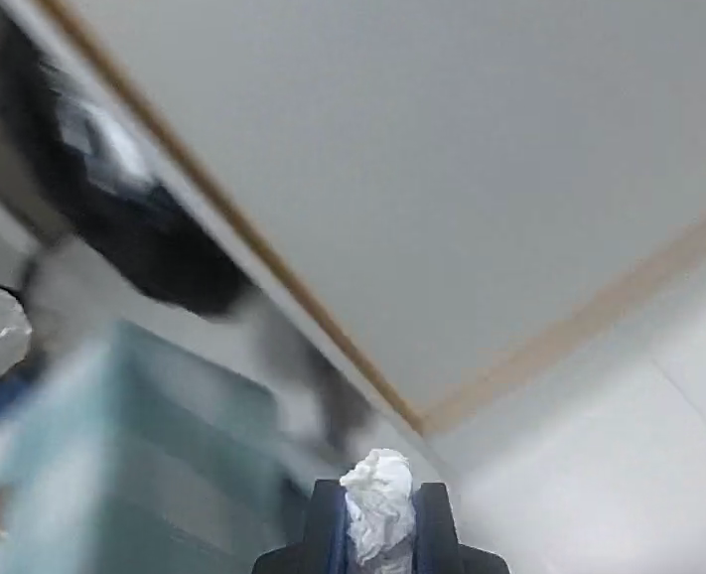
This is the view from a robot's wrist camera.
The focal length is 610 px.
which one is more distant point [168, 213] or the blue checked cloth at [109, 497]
Point [168, 213]
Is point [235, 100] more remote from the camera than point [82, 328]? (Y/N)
N
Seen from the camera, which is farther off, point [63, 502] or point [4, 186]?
Point [4, 186]
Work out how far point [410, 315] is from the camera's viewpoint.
57.8 cm
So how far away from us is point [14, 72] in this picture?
53.0 cm
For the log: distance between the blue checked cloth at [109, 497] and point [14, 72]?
43.1 cm
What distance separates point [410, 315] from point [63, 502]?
35.0 cm
